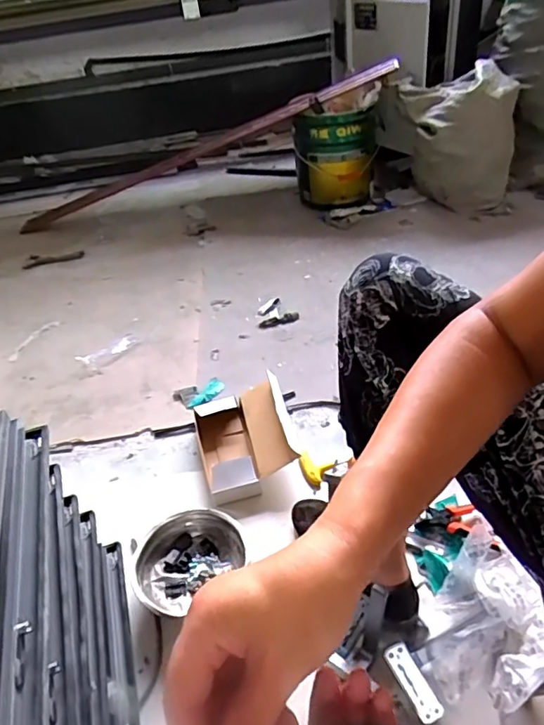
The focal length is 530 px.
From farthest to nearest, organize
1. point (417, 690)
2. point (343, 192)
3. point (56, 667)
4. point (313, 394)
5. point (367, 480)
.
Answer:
point (343, 192) → point (313, 394) → point (417, 690) → point (56, 667) → point (367, 480)

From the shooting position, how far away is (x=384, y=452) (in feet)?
1.045

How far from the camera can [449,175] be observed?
161.5 centimetres

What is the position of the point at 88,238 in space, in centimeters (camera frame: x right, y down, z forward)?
(-70.6, -47.7, 203.1)

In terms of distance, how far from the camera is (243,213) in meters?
2.017

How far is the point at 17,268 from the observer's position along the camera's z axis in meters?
1.908

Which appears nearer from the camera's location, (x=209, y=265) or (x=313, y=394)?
(x=313, y=394)

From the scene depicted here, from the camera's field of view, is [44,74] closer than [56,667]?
No

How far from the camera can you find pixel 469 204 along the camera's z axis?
166.0 centimetres

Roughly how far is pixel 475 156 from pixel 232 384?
1042mm

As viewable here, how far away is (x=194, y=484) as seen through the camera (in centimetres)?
103.1

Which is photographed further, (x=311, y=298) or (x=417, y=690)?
(x=311, y=298)

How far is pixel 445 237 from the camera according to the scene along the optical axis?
165.9 cm

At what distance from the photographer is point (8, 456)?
567 millimetres

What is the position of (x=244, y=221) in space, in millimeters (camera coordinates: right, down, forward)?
(-102, -520, 1950)

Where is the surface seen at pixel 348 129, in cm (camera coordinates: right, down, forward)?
(24.4, -74.5, 169.1)

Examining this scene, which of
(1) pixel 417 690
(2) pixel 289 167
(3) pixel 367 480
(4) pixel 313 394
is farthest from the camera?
(2) pixel 289 167

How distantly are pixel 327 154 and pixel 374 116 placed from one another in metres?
0.224

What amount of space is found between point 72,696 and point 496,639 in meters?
0.544

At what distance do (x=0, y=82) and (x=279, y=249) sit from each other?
66.65 inches

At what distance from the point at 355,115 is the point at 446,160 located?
1.071ft

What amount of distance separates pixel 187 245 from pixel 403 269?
140.6cm

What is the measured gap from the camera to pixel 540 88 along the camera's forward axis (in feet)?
5.173
